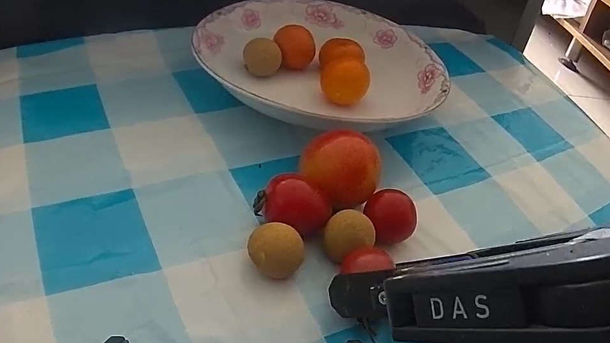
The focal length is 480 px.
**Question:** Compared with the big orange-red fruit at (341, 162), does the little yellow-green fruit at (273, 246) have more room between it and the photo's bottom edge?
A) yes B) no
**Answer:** B) no

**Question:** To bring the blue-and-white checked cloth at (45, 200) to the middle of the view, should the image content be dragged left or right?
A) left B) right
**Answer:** B) right

